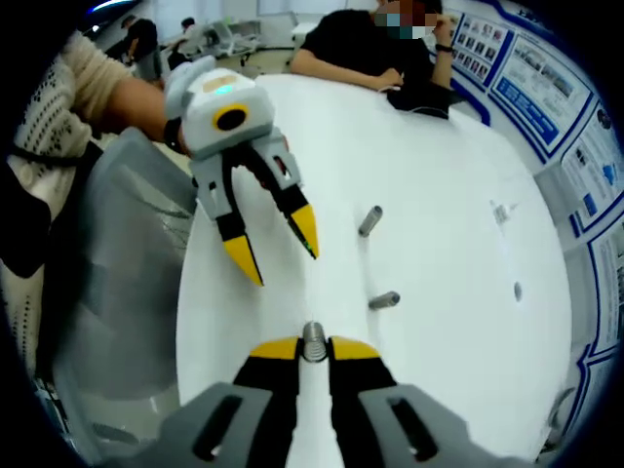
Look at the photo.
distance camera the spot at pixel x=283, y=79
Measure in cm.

46.3 centimeters.

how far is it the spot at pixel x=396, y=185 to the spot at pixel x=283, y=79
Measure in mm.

474 millimeters.

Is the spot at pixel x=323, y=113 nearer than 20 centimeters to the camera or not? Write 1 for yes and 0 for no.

0

